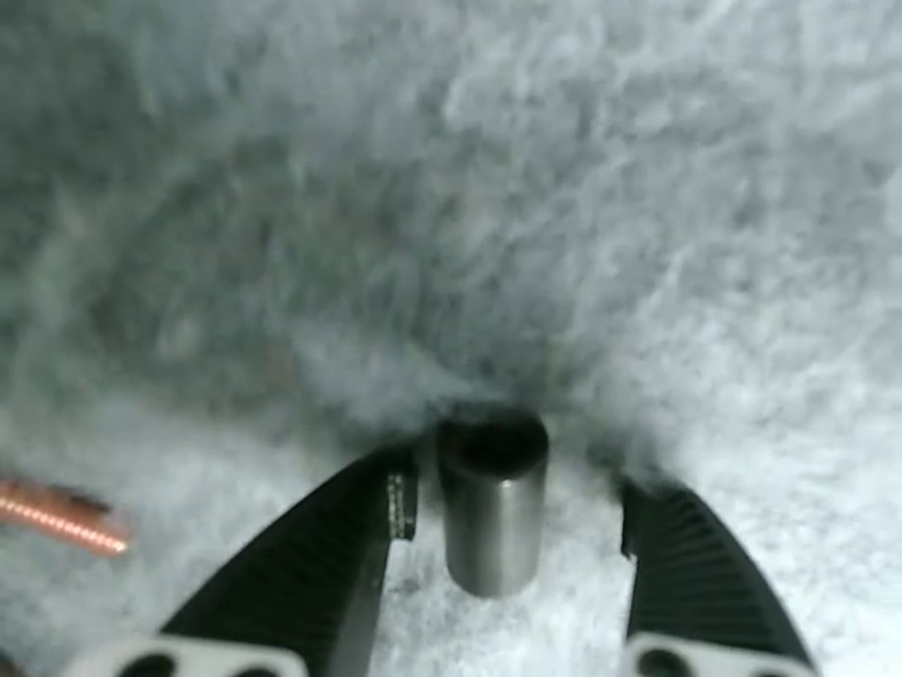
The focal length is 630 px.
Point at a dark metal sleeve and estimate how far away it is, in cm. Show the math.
Pixel: (493, 512)
Edge pixels: (444, 504), (543, 504)
Apparent size = 543 - 444 = 99 px
Physical size ≈ 1.7 cm
Depth = focal length × physical size / apparent size = 630 × 1.7 / 99 = 10.8 cm
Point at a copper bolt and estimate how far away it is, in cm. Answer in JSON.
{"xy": [50, 518], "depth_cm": 12.4}
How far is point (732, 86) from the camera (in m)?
0.080
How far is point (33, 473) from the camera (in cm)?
12.1
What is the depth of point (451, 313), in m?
0.099
